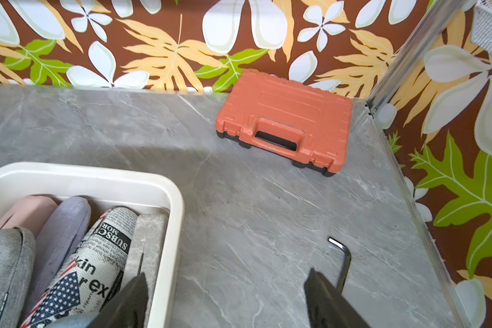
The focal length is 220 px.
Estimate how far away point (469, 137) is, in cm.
37.5
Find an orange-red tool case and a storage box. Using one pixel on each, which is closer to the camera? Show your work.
Orange-red tool case: pixel (281, 116), depth ≈ 46.1 cm
Storage box: pixel (145, 192), depth ≈ 26.9 cm
Comparison: 26.9 < 46.1
Closer to the camera: storage box
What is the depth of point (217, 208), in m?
0.41
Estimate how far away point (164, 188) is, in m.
0.26
